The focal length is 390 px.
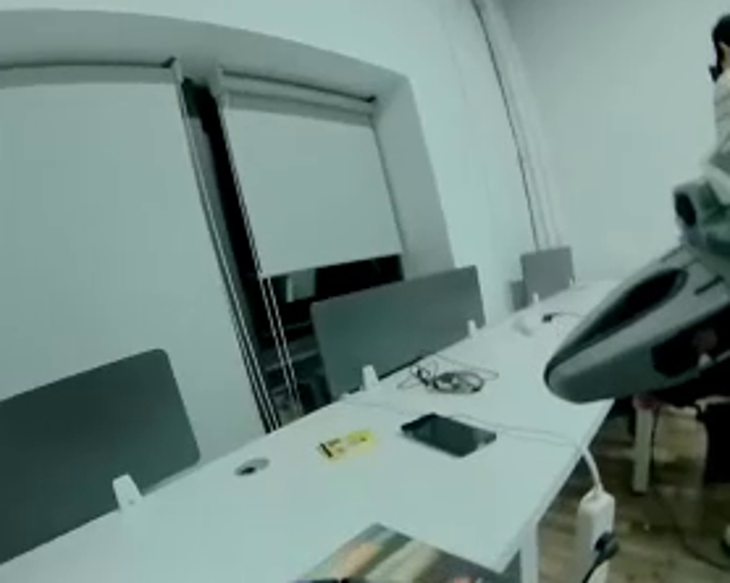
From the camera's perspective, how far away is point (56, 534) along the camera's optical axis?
460 mm

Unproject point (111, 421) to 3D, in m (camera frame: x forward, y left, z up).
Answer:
(0.569, 0.434, -0.208)

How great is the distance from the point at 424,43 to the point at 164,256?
1.500 metres

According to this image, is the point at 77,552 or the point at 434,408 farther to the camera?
the point at 434,408

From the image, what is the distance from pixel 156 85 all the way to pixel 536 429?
3.855ft

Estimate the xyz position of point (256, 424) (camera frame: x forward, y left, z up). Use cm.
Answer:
(98.3, 29.1, -34.9)

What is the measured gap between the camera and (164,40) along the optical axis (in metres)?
0.897

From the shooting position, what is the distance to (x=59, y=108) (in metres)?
0.753

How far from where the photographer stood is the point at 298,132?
134.0 centimetres

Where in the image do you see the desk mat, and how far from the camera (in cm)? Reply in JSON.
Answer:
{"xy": [426, 560], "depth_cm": 32.1}

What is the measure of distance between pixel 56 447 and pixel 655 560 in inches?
65.58

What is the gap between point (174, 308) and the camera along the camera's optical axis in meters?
0.883

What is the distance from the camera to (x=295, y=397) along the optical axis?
3.695 ft

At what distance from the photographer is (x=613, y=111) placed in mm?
2168

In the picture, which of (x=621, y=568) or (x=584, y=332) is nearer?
(x=584, y=332)

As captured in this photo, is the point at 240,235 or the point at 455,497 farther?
the point at 240,235

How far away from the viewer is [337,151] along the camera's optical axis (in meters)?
1.465

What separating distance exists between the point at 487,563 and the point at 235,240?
1.036 metres
